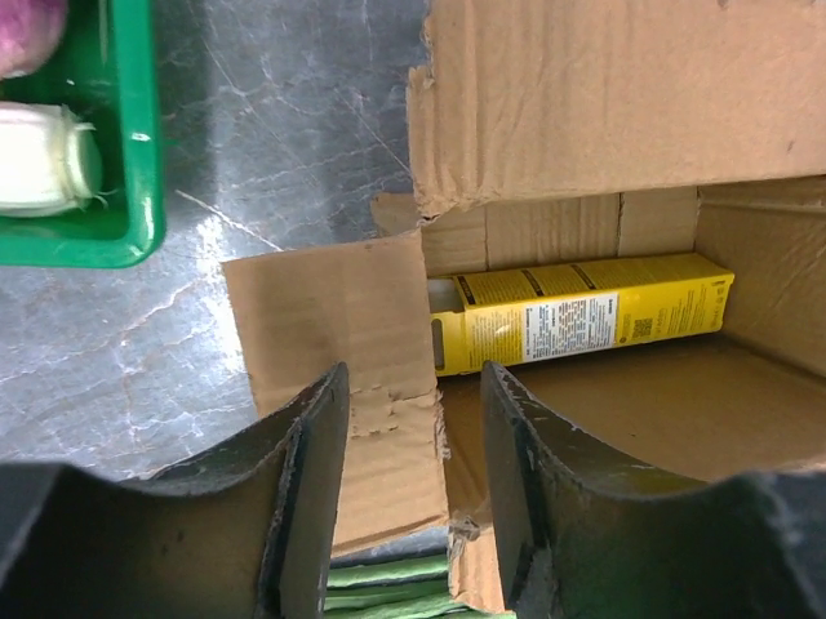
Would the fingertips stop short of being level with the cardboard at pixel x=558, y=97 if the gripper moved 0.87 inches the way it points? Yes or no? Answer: yes
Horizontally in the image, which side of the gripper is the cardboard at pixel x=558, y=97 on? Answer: right
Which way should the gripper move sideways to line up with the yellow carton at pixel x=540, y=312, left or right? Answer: right
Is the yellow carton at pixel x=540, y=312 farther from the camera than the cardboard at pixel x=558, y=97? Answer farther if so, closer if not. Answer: farther
